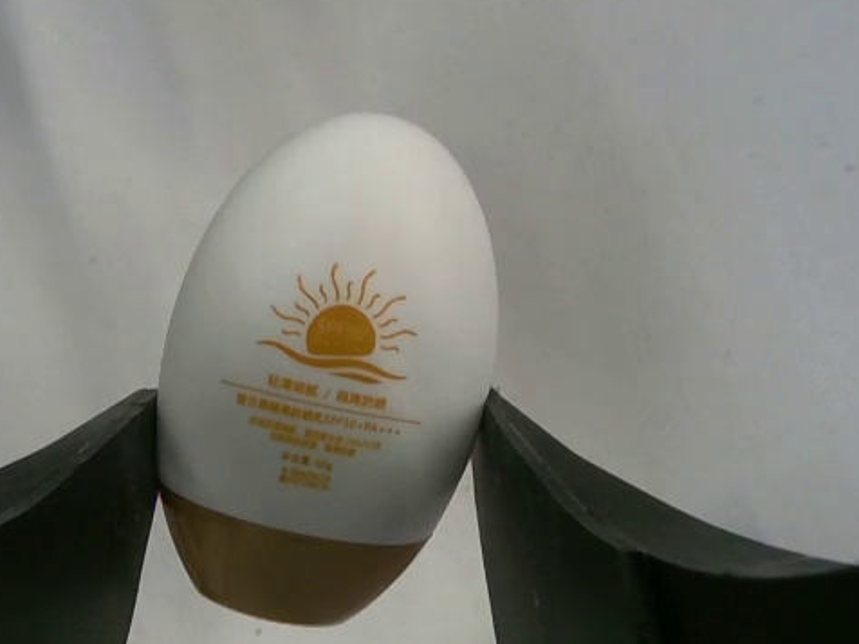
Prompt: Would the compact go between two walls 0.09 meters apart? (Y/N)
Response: Y.

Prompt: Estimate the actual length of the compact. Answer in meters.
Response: 0.096

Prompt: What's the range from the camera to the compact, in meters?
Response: 0.120

